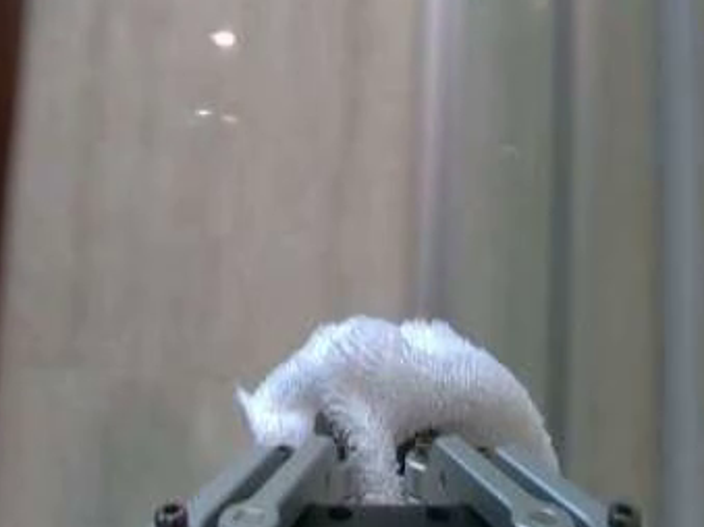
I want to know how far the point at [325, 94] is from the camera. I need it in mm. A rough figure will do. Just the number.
884
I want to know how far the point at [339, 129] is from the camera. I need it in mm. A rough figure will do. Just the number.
884
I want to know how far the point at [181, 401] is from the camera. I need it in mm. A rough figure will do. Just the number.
835
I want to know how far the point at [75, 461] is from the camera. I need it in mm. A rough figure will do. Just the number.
815
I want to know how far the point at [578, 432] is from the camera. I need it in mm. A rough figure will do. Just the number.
895
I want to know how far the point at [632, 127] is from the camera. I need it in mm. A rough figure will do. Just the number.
927
